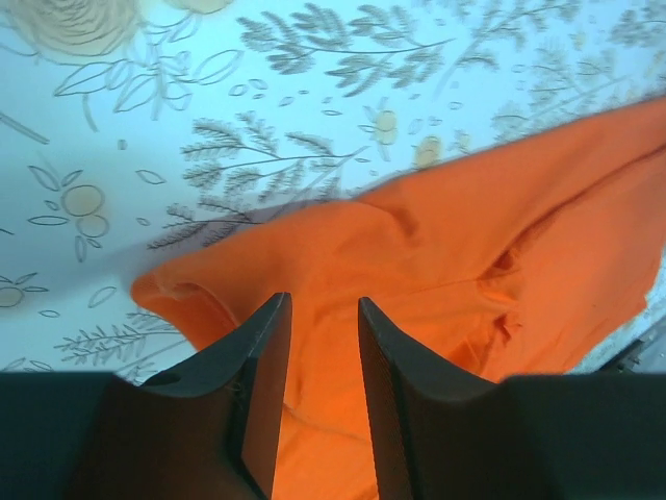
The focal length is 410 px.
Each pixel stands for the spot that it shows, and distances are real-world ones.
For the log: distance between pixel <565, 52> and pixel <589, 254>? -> about 8.2 in
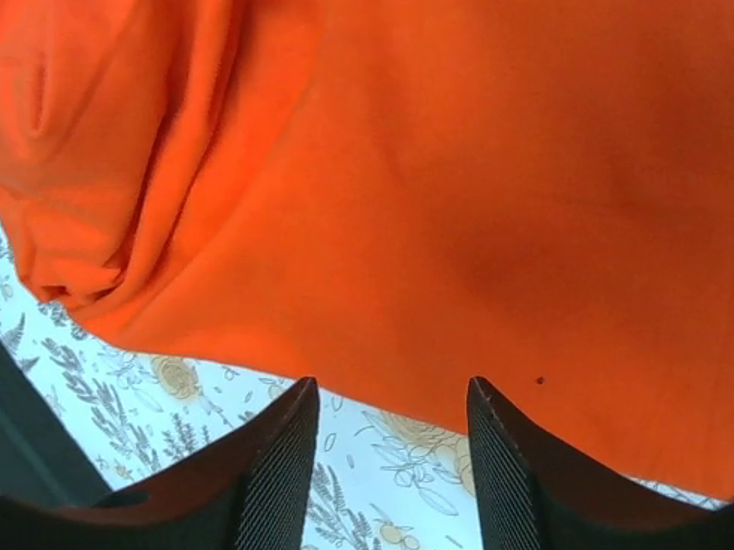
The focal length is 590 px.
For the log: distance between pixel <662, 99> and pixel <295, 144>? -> about 4.5 in
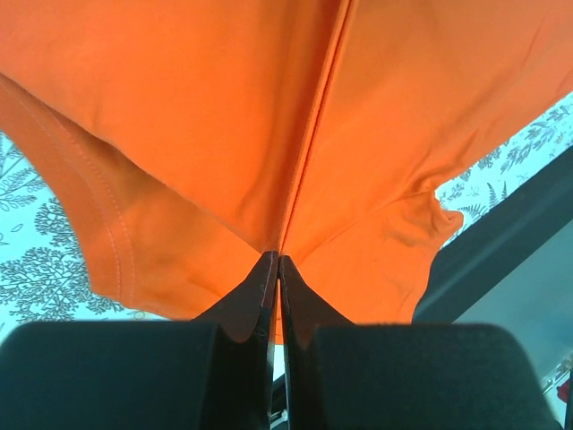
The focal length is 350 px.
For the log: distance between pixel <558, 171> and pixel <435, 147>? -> about 8.7 in
